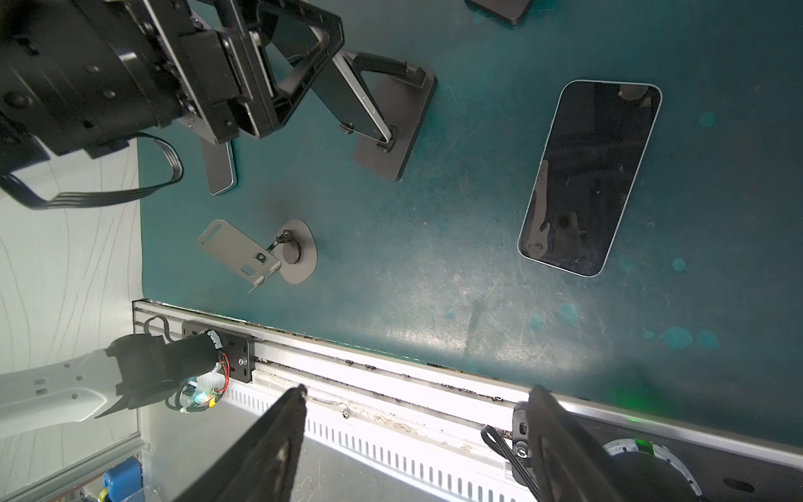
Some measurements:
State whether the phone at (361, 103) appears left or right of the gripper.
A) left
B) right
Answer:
A) left
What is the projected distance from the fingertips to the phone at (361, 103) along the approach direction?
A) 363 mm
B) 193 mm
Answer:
B) 193 mm
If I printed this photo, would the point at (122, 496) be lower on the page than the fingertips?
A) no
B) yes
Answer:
B) yes
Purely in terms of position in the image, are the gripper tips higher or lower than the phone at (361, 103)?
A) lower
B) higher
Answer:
A) lower
